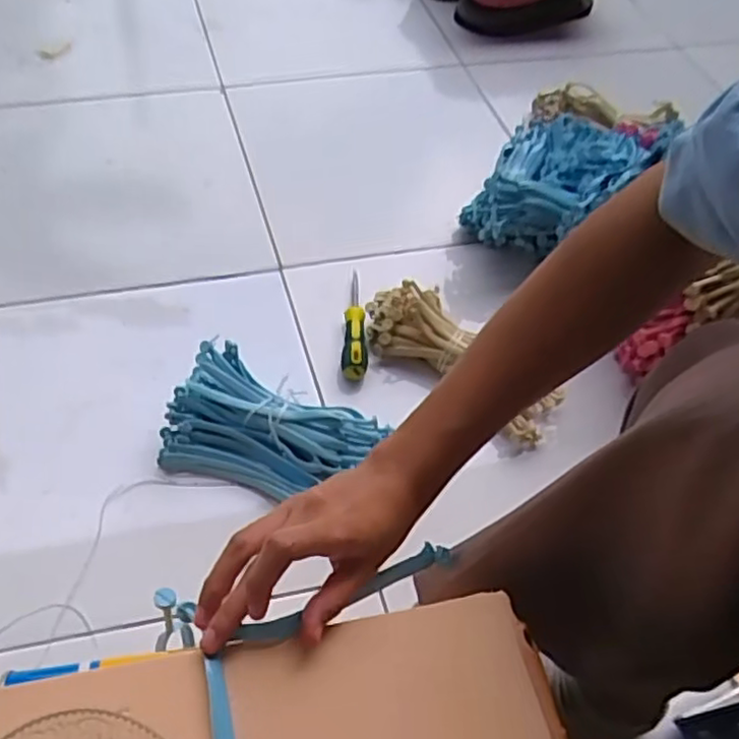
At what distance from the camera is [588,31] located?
123.2cm

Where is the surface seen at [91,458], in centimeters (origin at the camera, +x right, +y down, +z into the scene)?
(-27.5, 8.9, 62.7)

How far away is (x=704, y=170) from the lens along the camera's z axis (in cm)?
32.5

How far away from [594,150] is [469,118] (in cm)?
46.2

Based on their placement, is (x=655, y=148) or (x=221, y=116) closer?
(x=655, y=148)

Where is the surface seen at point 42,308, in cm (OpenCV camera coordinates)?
(-36.3, -6.8, 70.5)

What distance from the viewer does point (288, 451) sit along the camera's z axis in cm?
64.4

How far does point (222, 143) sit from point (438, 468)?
2.723 ft

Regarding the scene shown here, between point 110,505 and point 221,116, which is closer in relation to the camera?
point 110,505

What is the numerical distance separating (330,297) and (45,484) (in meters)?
0.389

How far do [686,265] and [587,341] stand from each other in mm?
58

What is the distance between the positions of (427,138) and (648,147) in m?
0.503

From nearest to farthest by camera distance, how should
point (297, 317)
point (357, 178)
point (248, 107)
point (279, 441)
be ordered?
point (279, 441) < point (297, 317) < point (248, 107) < point (357, 178)

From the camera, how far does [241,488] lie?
0.638 meters

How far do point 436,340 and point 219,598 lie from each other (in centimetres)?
46.0

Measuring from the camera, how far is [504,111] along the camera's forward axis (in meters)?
1.262

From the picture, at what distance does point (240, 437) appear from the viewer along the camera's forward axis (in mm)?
648

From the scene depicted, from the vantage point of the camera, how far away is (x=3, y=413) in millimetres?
622

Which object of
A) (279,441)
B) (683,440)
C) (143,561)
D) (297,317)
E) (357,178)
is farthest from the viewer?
(357,178)

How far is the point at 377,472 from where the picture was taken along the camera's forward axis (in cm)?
40.4

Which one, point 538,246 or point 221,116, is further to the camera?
point 221,116

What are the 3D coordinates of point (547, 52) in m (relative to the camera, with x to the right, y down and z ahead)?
(0.272, -0.505, 1.196)

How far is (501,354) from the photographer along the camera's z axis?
0.387m
